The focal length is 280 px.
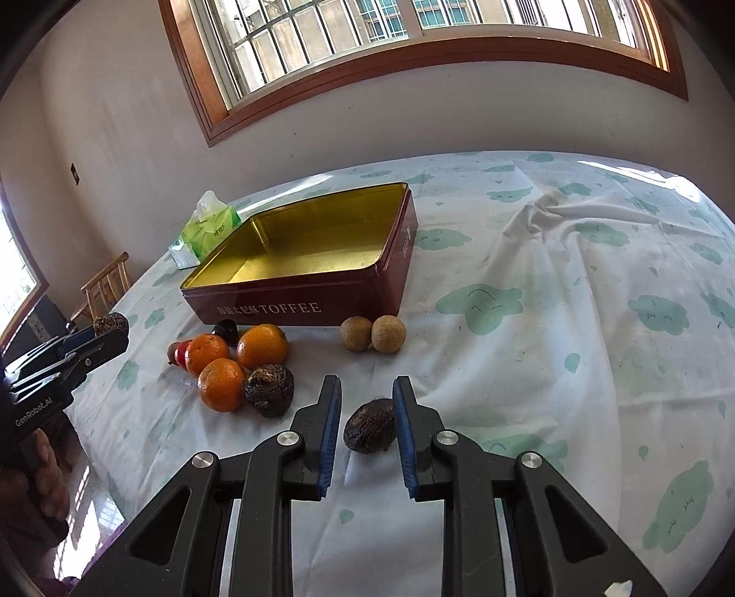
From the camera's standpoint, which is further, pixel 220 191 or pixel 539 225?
pixel 220 191

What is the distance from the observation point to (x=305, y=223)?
37.4cm

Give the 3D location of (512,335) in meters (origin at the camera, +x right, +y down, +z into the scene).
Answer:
(0.097, 0.015, 0.170)

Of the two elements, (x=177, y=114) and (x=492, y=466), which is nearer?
(x=492, y=466)

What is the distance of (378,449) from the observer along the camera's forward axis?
0.135 metres

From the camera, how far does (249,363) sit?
0.634 feet

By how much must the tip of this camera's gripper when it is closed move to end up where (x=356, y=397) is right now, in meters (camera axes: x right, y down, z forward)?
(-0.007, 0.016, 0.042)

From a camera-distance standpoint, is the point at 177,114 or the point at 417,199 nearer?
the point at 417,199

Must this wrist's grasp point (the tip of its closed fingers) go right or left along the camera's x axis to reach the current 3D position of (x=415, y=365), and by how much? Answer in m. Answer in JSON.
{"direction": "right", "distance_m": 0.031}

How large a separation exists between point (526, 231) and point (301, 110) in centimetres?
71.9

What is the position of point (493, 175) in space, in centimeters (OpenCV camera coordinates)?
(20.8, -22.5, 39.0)

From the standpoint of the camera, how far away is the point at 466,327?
0.611 feet

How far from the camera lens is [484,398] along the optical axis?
146mm

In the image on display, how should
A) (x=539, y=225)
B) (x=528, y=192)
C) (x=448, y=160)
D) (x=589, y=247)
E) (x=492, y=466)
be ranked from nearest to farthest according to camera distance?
(x=492, y=466) → (x=589, y=247) → (x=539, y=225) → (x=528, y=192) → (x=448, y=160)

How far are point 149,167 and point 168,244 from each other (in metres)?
0.491

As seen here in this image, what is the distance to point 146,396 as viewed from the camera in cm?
22.6

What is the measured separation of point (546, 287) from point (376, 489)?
18.6 centimetres

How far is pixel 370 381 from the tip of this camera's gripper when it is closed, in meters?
0.049

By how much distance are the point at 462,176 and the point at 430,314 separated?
330mm

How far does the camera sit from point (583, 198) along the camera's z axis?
0.913 feet

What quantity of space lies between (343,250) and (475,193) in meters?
0.204

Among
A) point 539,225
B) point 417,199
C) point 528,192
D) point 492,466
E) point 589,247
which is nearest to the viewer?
point 492,466

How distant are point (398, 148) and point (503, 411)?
0.705 meters

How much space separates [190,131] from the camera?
757 millimetres

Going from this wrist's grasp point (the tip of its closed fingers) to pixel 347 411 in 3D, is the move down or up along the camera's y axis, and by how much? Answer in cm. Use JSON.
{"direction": "down", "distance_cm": 2.4}

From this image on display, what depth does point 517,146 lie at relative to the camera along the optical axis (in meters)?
0.529

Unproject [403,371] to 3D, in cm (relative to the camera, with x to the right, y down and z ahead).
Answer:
(2.4, 3.7, 17.5)
